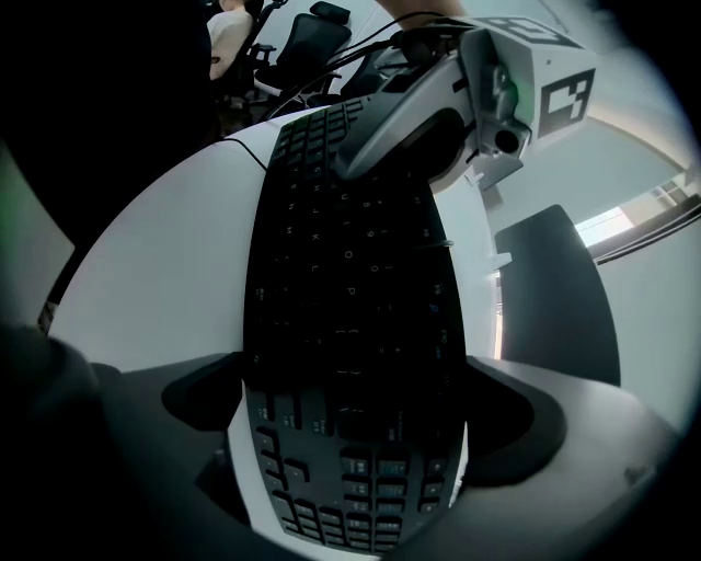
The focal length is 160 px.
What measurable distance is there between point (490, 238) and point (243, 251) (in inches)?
25.04

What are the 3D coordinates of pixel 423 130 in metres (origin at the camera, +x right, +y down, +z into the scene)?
(0.042, -0.085, 0.072)

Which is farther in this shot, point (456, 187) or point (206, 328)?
point (456, 187)

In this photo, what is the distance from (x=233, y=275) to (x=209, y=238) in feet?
0.117

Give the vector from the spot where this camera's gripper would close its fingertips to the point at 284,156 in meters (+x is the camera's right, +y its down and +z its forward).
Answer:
(-0.058, -0.173, 0.029)

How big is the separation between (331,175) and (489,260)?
46.7 cm

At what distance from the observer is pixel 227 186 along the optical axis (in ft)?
0.369

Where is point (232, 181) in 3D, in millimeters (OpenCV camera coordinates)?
(-104, -85, 116)

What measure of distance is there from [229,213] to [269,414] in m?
0.154

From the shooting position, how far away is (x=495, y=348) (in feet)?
0.901

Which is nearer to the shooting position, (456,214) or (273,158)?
(273,158)

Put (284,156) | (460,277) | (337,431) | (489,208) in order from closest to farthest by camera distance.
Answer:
(337,431)
(284,156)
(460,277)
(489,208)

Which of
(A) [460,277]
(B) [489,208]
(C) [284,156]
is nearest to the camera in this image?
(C) [284,156]

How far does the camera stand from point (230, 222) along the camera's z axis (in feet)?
0.357

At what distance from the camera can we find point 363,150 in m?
0.075

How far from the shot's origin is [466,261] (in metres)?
0.283

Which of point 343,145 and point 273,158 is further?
point 273,158

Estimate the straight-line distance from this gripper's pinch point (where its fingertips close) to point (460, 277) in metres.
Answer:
0.253

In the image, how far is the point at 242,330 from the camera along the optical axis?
9.7 cm

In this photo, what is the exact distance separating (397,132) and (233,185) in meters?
0.134

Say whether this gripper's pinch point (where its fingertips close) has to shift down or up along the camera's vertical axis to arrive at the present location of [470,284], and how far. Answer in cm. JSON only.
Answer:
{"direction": "up", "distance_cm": 4.0}

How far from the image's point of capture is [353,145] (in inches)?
3.03

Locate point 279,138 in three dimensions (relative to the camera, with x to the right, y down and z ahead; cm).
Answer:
(-8.0, -15.8, 14.7)

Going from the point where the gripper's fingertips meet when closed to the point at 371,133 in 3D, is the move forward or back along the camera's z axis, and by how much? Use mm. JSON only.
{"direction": "back", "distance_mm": 38}

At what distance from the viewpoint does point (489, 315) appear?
295mm

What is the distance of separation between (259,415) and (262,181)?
196 millimetres

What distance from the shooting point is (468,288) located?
0.263 meters
